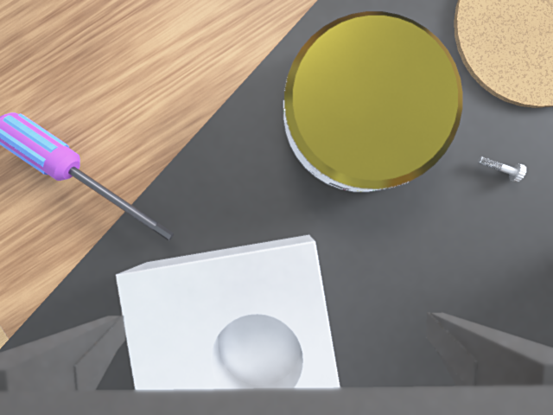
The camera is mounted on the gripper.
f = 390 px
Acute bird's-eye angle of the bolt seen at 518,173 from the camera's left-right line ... 20°
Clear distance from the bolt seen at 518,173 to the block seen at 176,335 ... 9.9 cm
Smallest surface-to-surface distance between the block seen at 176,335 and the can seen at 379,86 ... 3.0 cm
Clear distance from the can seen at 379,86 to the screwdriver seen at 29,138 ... 7.8 cm
